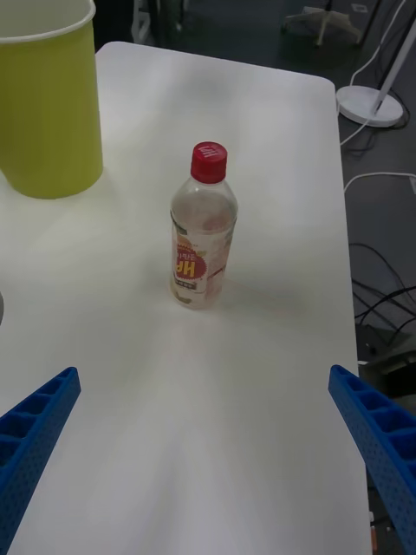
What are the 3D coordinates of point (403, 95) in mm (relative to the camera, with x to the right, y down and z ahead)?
(1470, -1370, 2518)

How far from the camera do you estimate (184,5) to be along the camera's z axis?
3.085 m

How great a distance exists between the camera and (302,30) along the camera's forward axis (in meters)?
3.150

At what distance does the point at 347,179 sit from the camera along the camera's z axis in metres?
1.914

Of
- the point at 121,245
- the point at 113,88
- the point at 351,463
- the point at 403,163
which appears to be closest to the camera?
the point at 351,463

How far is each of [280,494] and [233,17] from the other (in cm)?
398.8

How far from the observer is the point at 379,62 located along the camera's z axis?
9.276ft

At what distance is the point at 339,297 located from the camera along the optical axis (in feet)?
1.544

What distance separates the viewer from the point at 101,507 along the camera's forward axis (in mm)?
310

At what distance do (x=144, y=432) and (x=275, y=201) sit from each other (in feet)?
1.351

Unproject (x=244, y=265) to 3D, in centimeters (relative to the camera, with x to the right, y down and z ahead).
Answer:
(5.5, -1.9, 49.1)

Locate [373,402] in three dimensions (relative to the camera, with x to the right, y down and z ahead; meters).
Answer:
(0.065, 0.048, 0.131)

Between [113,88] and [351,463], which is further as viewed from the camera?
[113,88]

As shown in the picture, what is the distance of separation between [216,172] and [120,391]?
251 mm

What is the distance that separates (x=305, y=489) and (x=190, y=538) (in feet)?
0.389

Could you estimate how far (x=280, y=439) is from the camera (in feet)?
1.172

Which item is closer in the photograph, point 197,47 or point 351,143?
point 351,143

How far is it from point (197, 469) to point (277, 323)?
0.640 feet

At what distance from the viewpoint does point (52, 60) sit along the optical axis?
383mm

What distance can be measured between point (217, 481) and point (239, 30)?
3.686m

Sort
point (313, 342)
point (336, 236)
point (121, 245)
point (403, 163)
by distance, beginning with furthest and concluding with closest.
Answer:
1. point (403, 163)
2. point (336, 236)
3. point (121, 245)
4. point (313, 342)

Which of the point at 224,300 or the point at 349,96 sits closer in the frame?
the point at 224,300

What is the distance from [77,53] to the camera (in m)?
0.404
